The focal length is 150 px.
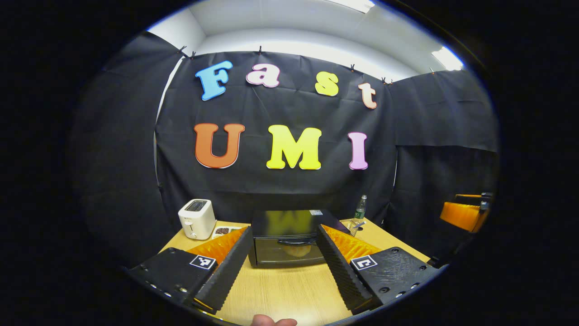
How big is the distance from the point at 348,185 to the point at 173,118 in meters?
1.182

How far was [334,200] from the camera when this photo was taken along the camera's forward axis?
2.829 feet

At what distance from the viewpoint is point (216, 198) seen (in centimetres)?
70.8

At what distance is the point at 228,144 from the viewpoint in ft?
2.373

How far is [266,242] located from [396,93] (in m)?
1.396

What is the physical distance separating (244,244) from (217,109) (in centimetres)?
81.3

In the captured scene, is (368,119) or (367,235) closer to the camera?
(367,235)

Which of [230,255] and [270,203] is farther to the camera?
[270,203]

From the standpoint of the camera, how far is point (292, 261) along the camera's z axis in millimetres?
365

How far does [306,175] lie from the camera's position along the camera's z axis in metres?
0.829

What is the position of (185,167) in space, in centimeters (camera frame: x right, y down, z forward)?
(-56.6, 0.9, 64.7)

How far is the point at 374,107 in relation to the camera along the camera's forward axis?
0.860 m

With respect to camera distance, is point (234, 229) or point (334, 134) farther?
point (334, 134)

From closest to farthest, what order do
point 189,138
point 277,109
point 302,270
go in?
1. point 302,270
2. point 189,138
3. point 277,109

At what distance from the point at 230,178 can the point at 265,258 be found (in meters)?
0.512

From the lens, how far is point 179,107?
0.601 metres

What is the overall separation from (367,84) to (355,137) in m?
0.540

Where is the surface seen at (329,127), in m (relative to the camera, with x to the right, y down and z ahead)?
(0.265, -0.285, 0.867)

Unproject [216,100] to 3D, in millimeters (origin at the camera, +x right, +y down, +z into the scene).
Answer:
(-415, -428, 679)

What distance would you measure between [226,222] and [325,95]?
1.067m

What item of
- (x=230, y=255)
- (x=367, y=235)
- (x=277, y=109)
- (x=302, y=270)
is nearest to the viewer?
(x=230, y=255)

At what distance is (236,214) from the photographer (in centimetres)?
74.5

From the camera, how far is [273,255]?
0.349 m
